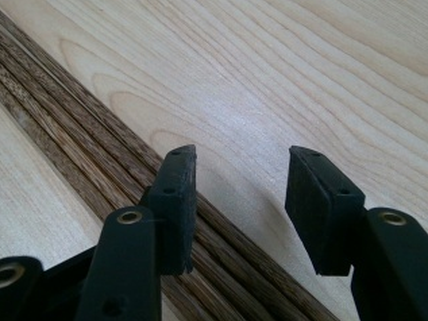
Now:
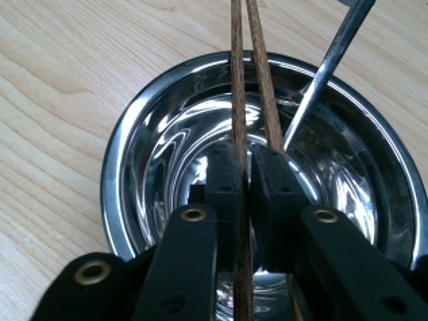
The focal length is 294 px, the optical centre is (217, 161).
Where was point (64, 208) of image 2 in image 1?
out of view
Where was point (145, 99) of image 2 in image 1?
out of view
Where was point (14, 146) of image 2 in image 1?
[400, 139]
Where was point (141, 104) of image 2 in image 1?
out of view
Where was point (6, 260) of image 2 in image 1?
out of view
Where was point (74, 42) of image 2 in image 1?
[409, 16]
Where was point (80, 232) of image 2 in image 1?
out of view
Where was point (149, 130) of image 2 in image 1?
out of view
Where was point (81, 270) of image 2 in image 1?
on the gripper
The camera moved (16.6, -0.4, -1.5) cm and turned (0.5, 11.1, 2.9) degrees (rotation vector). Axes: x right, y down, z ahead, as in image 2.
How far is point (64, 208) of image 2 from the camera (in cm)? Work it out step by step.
Same point in image 1: out of view, so can't triangulate
Estimated depth ≈ 15.0 cm
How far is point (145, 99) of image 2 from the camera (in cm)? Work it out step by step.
Same point in image 1: out of view, so can't triangulate
Estimated depth ≈ 12.6 cm
